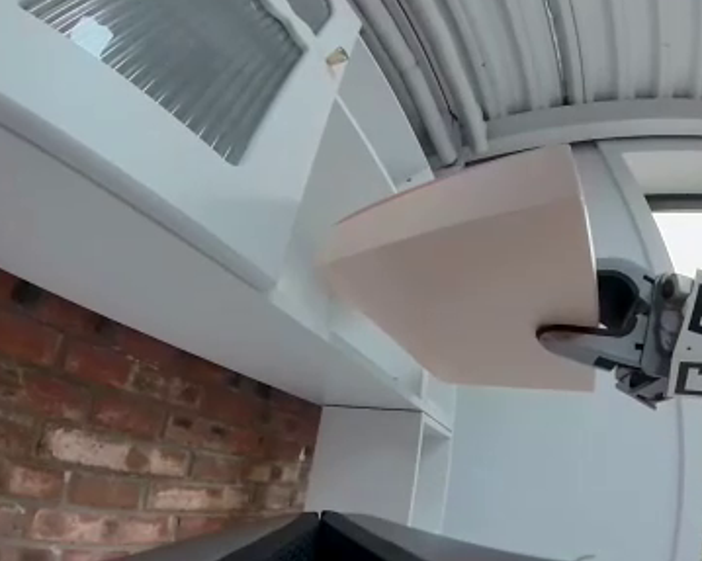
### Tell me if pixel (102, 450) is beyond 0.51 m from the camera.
No.

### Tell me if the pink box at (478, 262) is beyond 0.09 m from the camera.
Yes.

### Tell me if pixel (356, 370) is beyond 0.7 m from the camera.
No.

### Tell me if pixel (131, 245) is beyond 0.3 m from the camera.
No.

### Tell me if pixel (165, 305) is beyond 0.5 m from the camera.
No.

